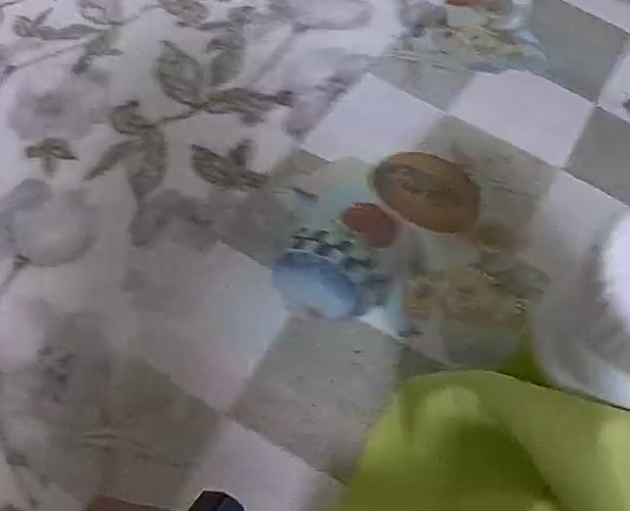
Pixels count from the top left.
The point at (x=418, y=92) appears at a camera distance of 0.312 m.
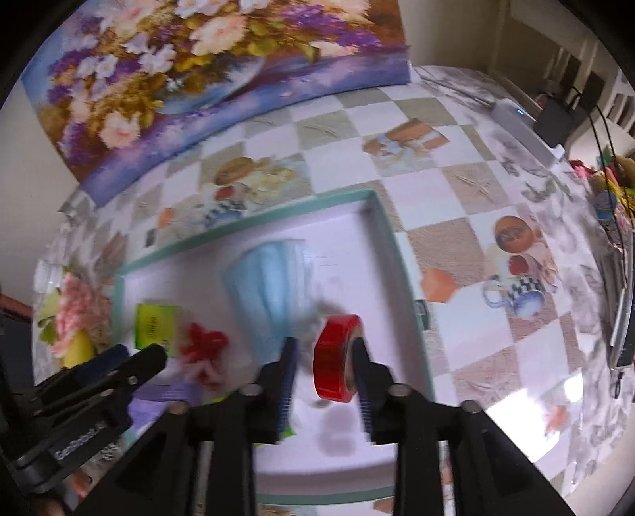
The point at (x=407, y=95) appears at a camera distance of 0.250 m.
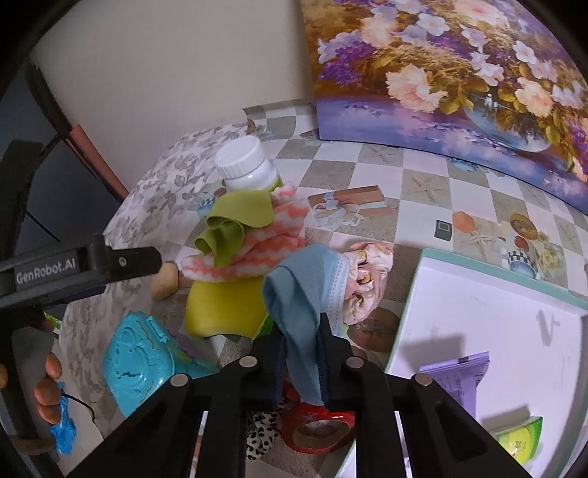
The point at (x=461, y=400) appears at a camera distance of 0.101 m.
